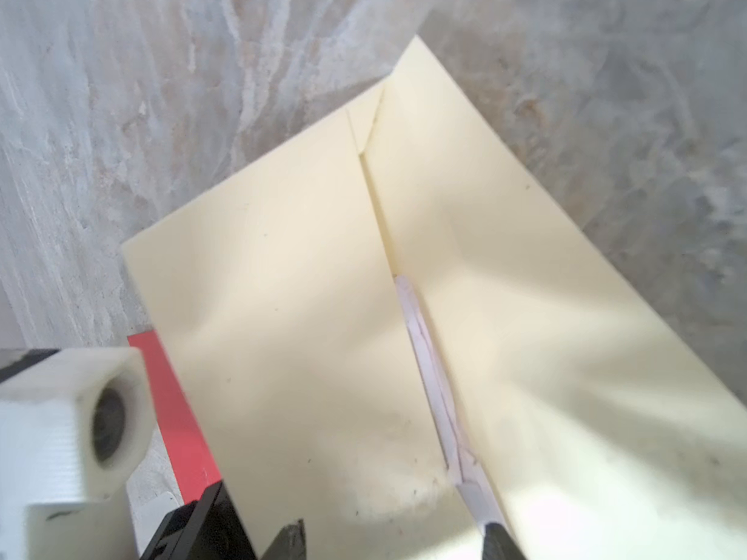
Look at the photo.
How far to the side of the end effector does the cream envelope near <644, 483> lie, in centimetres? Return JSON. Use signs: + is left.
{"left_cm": -6.9}

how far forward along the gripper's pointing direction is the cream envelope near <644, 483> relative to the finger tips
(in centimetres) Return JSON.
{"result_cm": 1.4}

